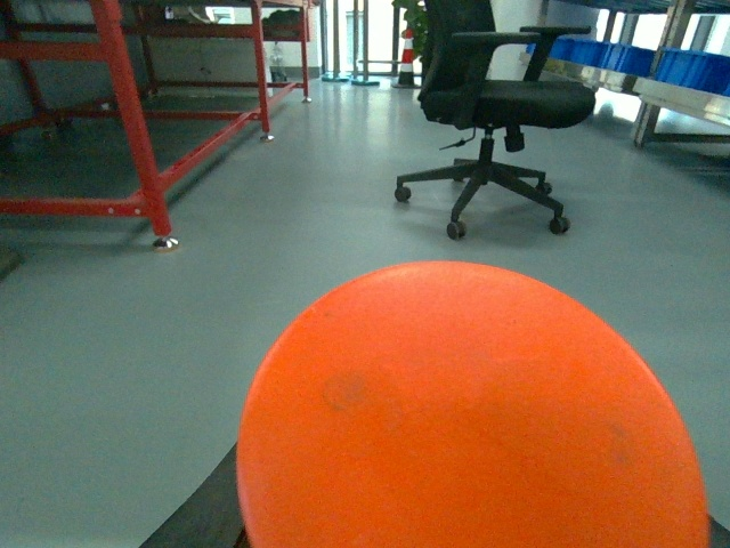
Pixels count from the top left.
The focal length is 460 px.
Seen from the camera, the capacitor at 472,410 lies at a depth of 6.7 cm.
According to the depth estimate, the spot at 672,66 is 218.0 cm from the camera.
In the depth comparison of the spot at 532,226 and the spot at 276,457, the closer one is the spot at 276,457.
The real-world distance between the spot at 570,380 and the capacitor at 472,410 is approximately 1.7 cm.
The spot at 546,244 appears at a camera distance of 151.4 cm.
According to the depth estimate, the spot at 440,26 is 142.7 cm from the camera.
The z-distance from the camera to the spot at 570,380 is 7.0 cm.
